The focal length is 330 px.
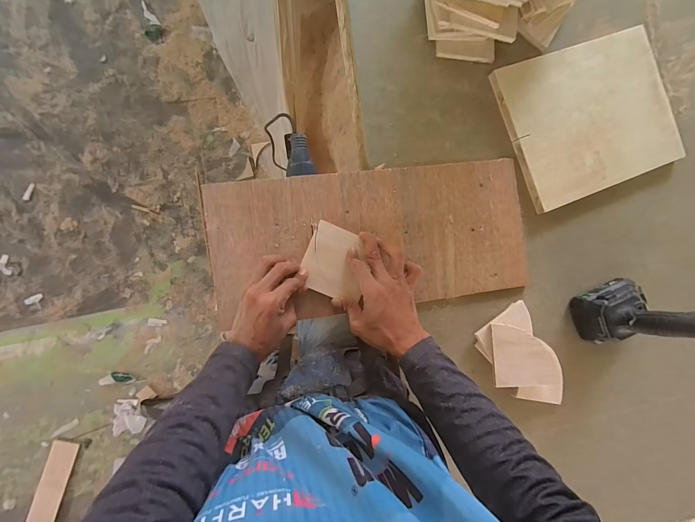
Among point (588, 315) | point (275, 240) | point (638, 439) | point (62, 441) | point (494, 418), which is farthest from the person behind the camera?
point (62, 441)

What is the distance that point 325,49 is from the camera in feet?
3.782

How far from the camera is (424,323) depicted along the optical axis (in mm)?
530

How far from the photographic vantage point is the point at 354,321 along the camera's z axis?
1.463 ft

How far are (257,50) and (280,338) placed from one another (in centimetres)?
111.8

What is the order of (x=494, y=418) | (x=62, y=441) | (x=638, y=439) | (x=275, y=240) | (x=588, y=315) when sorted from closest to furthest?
(x=494, y=418) < (x=275, y=240) < (x=588, y=315) < (x=638, y=439) < (x=62, y=441)

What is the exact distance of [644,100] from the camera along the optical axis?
1.872 ft

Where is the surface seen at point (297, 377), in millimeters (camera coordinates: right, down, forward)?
(-70, 161, 457)

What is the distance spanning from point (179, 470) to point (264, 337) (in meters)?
0.154

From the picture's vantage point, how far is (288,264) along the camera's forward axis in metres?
0.437

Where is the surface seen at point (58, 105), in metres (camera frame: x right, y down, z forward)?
(-0.935, -0.501, 1.064)

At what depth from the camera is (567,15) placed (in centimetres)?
56.9

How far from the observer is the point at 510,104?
0.538 m

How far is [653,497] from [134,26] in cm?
181.4

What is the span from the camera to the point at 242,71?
1163 millimetres

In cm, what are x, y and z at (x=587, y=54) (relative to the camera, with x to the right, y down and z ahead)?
(40.9, -35.2, 56.0)

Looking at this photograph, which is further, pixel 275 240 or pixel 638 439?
pixel 638 439

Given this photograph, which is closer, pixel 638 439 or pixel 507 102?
pixel 507 102

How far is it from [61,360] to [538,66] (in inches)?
60.02

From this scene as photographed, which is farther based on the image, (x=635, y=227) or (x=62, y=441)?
(x=62, y=441)

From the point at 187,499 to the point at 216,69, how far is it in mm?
1283

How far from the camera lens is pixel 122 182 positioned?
3.663 ft

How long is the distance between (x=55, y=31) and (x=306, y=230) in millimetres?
1250
